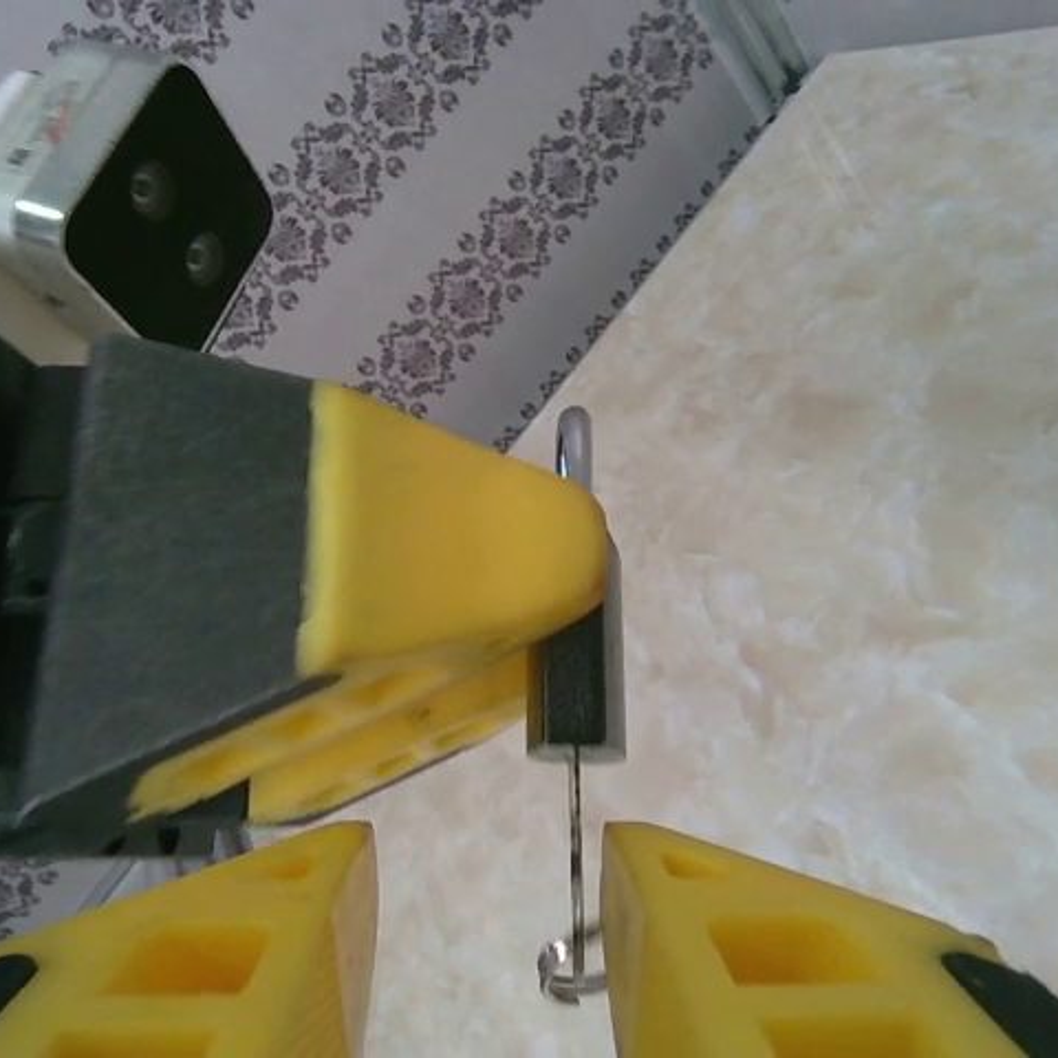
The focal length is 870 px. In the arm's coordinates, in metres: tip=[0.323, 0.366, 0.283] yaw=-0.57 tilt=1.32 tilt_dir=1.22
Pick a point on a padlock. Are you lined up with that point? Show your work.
Padlock: at (576, 677)
Going straight down, the gripper lands: below the image
Error right in the image: about 0.011 m
Error up in the image: about 0.021 m
Image right, in the arm's axes = (cos(yaw), sin(yaw)) = (cos(-0.57), sin(-0.57)) = (0.842, -0.540)
Image up, in the arm's axes = (-sin(yaw), cos(yaw)) = (0.540, 0.842)
Move = error right * image right + error up * image up = 0.011 * (0.842, -0.540) + 0.021 * (0.540, 0.842) = (0.021, 0.012) m
New position = tip + move = (0.323, 0.366) + (0.021, 0.012) = (0.344, 0.378) m
Distance to move = sqrt(0.021^2 + 0.012^2) = 0.024 m
Lined up (within 0.02 m)? 0.024 >= 0.02, so no
